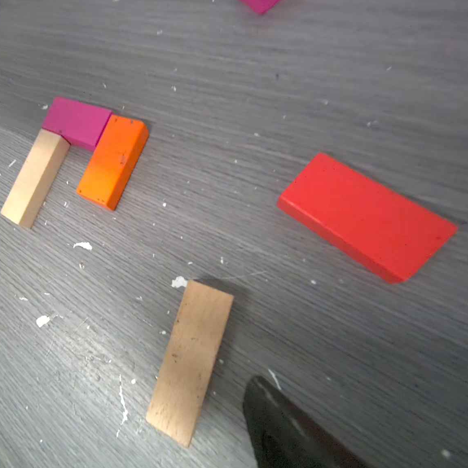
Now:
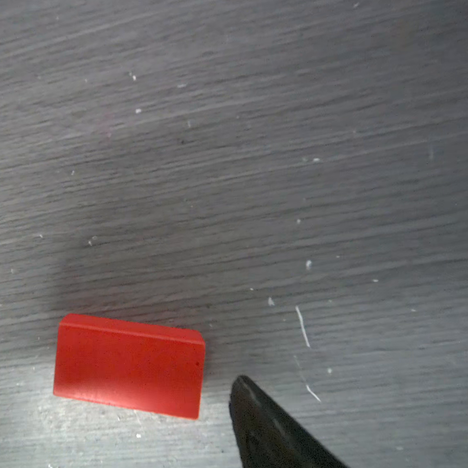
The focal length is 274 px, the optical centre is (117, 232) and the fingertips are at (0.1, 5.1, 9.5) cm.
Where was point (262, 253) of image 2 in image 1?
out of view
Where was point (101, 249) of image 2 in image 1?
[376, 132]
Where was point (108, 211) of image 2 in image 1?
[402, 107]
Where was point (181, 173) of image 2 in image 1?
out of view
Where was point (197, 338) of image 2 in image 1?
[447, 223]
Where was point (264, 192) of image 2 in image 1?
out of view
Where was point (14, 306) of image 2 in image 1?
[269, 141]
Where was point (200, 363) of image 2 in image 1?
[441, 239]
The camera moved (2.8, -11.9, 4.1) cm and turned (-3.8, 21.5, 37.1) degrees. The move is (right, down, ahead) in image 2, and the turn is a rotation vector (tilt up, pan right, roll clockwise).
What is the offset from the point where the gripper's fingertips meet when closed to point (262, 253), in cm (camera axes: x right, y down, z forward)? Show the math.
Same point in image 1: out of view, so can't triangulate
Depth by eye ~ 11.8 cm
Right of the camera = (x - centre x) * depth / focal length = (262 - 117) * 11.8 / 274 = 6.2 cm
Down from the camera = (y - centre y) * depth / focal length = (253 - 232) * 11.8 / 274 = 0.9 cm
Offset = (right, down, depth) - fingertips = (6.2, 0.9, 11.8) - (0.1, 5.1, 9.5) = (6.1, -4.2, 2.3) cm
Would the fingertips close on that exact spot? no
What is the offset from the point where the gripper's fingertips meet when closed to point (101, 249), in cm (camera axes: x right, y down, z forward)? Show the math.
Same point in image 1: (376, 132)
Lens distortion: small
Without the rotation = (376, 132) rotated by (3.8, -21.5, -37.1) degrees = (145, 44)
Disparity in y = 44 - 249 = -205 px
Pixels from centre = 44 - 232 = -188 px
Depth = (focal length * move down - pixels from centre * move ahead) / disparity = (274 * (-11.9) - (-188) * 4.1) / (-205) = (-3260.6 - (-770.8)) / (-205) = -2489.8 / (-205) = 12.1 cm
Right of the camera = (x - centre x) * depth / focal length = (101 - 117) * 12.1 / 274 = -0.7 cm
Down from the camera = (y - centre y) * depth / focal length = (249 - 232) * 12.1 / 274 = 0.8 cm
Offset = (right, down, depth) - fingertips = (-0.7, 0.8, 12.1) - (0.1, 5.1, 9.5) = (-0.8, -4.3, 2.6) cm
Would the fingertips close on that exact spot? no
